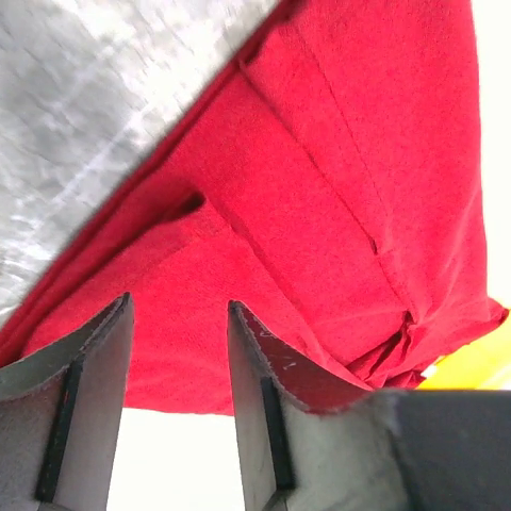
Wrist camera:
Question: Is the robot's tool lined up with the red cloth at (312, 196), allowing 3.9 cm of error? (Y/N)
Answer: N.

Question: Report the distance the red cloth lies ahead of the fingertips along the gripper's heading. (Unit: centimetres)
Answer: 8.1 cm forward.

